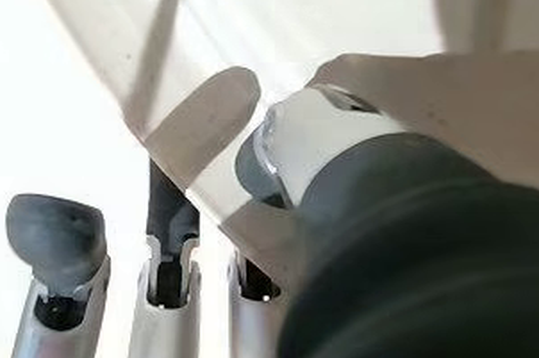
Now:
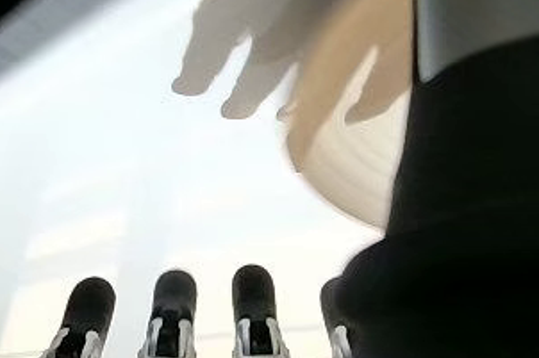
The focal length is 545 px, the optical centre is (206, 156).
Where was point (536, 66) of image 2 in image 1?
on the gripper
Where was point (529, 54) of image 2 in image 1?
on the gripper
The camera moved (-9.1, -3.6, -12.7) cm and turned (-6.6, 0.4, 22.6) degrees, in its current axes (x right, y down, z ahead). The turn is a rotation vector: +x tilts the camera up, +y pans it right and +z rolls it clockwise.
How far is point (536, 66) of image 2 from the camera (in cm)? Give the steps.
Same point in image 1: it moves with the camera, so can't triangulate
Estimated depth ≈ 5.4 cm
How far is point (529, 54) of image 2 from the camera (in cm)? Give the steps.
Same point in image 1: it moves with the camera, so can't triangulate
Estimated depth ≈ 5.5 cm
